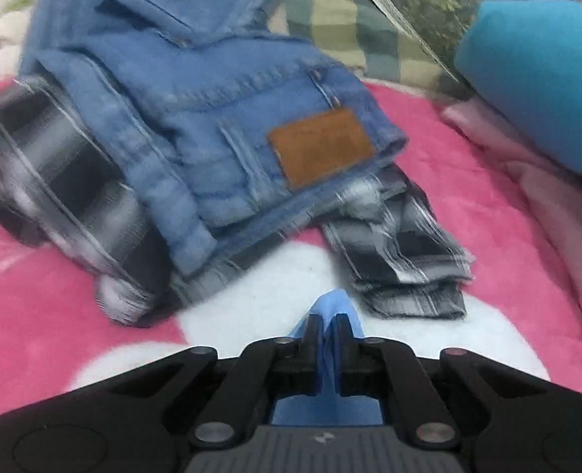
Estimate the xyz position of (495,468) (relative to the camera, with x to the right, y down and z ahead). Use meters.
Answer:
(0.032, 0.038, 0.045)

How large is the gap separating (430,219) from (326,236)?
2.98 inches

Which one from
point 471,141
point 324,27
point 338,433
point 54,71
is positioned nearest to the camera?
point 338,433

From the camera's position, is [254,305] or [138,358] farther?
[254,305]

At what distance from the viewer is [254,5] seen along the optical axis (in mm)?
265

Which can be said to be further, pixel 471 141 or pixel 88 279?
pixel 471 141

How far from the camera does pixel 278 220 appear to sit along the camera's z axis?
214 millimetres

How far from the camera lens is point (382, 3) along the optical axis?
43.1 centimetres

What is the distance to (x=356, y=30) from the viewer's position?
1.301 ft

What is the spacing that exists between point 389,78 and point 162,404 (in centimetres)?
40.3

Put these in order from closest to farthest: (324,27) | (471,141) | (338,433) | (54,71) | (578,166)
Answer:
(338,433) < (54,71) < (578,166) < (471,141) < (324,27)

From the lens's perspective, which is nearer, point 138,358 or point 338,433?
point 338,433

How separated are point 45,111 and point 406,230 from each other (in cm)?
22.5

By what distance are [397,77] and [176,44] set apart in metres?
0.273

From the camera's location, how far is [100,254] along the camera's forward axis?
0.166m

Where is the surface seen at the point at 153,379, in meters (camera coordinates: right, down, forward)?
(-0.035, 0.035, 0.085)

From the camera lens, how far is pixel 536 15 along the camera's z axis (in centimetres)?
21.3

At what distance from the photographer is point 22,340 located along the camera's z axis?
0.514 ft

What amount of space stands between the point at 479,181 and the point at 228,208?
217 mm

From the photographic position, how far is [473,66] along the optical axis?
0.297 meters

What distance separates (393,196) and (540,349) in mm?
143

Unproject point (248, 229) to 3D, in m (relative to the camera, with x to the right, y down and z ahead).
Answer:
(-0.023, -0.004, 0.203)

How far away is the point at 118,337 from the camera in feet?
0.566
